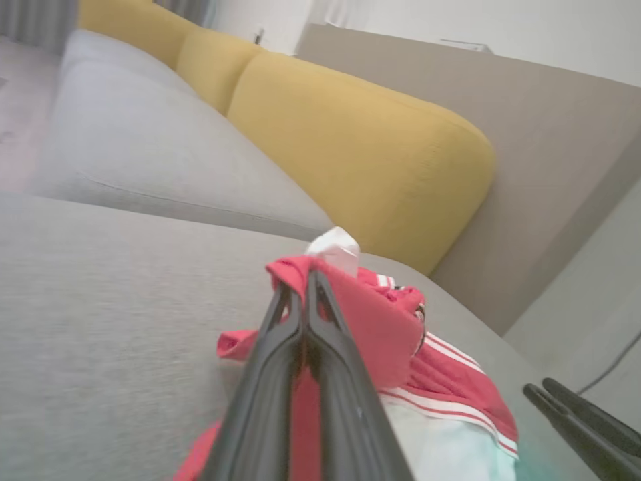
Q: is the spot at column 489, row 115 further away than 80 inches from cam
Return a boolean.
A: false
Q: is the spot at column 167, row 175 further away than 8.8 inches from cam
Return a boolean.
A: true
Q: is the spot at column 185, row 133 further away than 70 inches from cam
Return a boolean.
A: false
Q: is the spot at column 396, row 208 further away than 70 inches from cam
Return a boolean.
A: false
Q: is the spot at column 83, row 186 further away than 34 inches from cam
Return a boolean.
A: false
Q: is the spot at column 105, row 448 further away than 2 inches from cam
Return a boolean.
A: true
